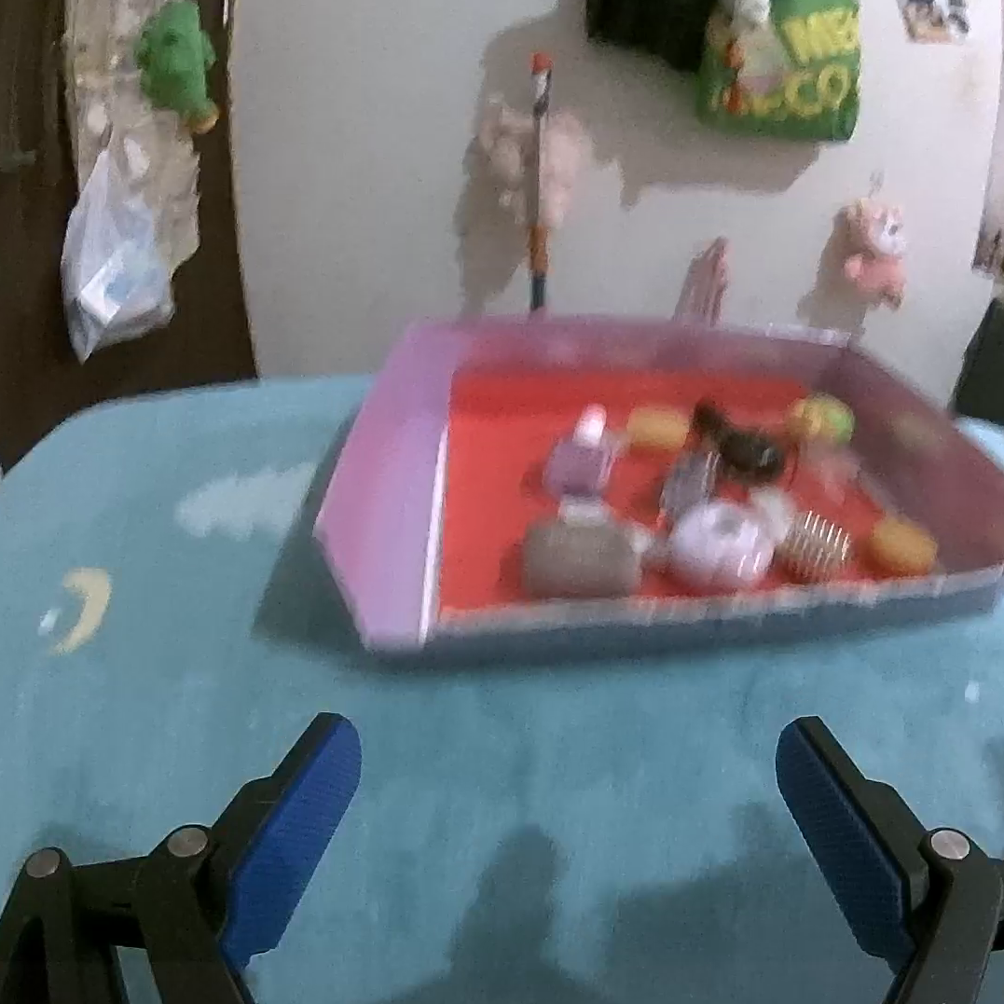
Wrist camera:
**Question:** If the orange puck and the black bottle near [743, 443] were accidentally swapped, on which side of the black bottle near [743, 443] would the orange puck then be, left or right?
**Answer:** left

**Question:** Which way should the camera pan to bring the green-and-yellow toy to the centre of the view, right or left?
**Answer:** right

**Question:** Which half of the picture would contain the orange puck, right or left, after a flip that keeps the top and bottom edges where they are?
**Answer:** left

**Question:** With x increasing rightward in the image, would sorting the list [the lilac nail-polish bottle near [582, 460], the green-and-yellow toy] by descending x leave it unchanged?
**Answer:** no

